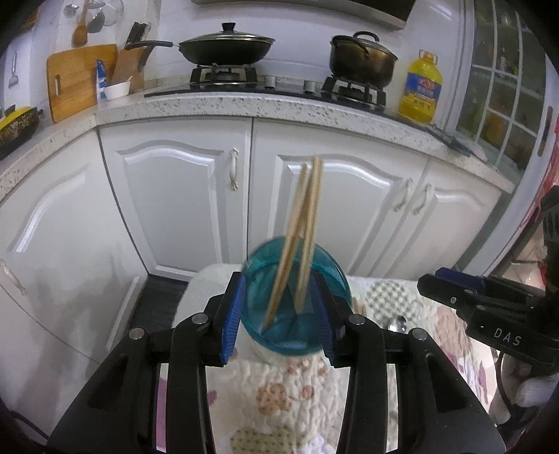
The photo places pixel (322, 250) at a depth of 238 mm.
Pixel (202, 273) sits 366 mm from the camera.
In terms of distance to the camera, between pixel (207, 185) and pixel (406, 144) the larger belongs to pixel (207, 185).
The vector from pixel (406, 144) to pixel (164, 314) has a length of 977 mm.
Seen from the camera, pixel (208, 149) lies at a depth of 456 mm.
